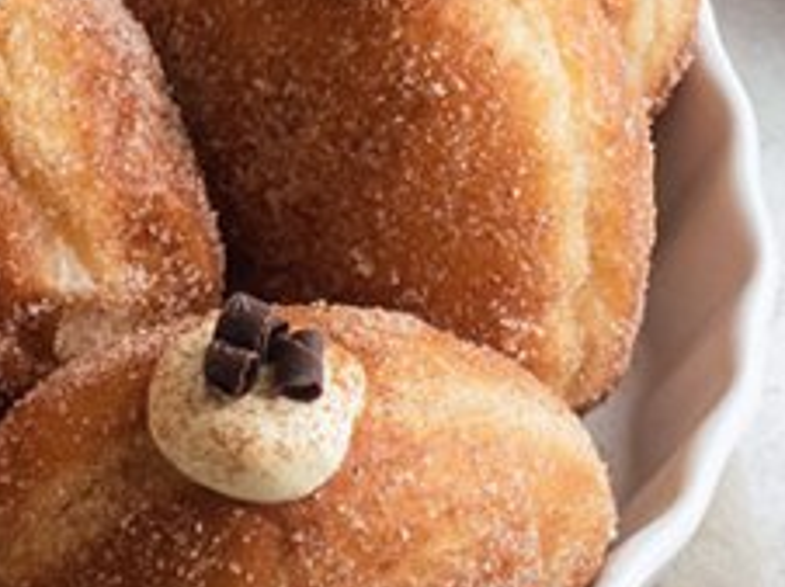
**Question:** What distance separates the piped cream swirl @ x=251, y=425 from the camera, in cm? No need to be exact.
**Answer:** 76 cm

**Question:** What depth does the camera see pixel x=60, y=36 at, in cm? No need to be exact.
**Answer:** 82 cm

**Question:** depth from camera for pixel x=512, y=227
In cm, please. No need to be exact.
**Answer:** 82 cm

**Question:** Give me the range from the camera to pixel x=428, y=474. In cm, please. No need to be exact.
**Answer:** 77 cm

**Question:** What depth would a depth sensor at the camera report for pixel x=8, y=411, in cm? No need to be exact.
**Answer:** 81 cm

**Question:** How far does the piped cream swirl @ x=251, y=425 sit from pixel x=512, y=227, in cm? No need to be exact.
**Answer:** 8 cm

